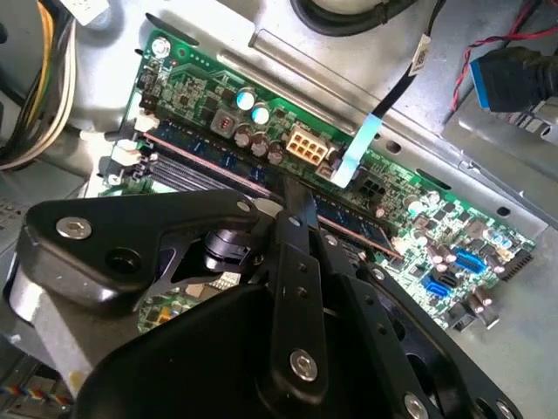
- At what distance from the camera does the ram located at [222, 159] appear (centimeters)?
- approx. 16.9 centimeters
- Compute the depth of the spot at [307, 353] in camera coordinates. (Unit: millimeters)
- approx. 65 millimeters
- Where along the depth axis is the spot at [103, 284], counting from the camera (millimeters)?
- approx. 63 millimeters
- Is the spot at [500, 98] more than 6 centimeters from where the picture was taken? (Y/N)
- Y
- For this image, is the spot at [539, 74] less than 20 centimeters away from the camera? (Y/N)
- Y
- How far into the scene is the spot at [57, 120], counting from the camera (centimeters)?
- approx. 16.5 centimeters
